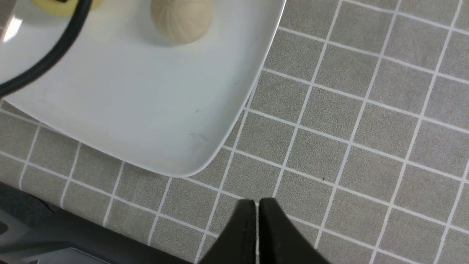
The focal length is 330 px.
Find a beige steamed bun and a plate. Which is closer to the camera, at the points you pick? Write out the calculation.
Beige steamed bun: at (181, 16), depth ≈ 27.5 cm
Plate: at (146, 109), depth ≈ 31.7 cm
Depths: 27.5 < 31.7
Closer to the camera: beige steamed bun
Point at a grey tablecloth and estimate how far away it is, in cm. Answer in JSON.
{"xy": [366, 128], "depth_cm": 30.1}
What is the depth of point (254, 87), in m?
0.316
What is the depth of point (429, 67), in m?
0.295
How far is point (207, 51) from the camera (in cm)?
31.0
